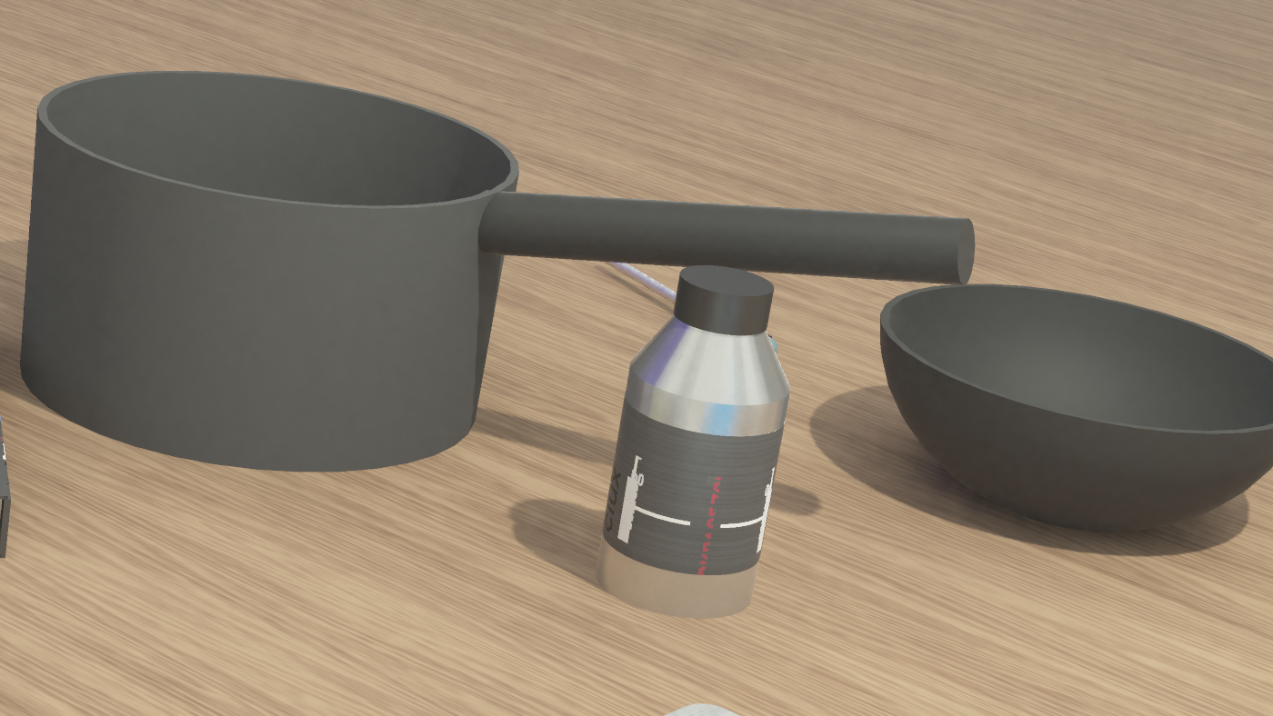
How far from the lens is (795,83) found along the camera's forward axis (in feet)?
5.601

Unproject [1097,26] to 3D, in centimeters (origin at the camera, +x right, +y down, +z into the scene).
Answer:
(31.3, -22.5, 202.2)

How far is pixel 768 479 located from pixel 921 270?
88 mm

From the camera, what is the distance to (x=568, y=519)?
39.68 inches

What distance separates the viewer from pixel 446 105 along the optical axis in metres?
1.527

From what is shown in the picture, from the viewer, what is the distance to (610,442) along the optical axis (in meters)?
1.087

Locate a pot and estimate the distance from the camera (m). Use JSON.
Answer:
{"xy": [334, 288], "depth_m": 0.989}

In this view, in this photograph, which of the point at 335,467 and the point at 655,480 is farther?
the point at 335,467

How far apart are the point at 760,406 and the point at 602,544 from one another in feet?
0.243

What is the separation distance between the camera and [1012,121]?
1.702 meters

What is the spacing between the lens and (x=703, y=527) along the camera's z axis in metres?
0.934

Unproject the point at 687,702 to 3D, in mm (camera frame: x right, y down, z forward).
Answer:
(15, 102, 883)

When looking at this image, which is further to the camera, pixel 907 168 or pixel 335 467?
pixel 907 168

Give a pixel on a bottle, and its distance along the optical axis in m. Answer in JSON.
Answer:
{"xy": [696, 452], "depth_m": 0.925}

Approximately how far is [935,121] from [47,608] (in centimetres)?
89.0

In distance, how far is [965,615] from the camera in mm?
982

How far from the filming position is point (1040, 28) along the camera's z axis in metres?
1.984

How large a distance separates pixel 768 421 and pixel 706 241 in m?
0.087

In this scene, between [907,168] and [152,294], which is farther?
[907,168]
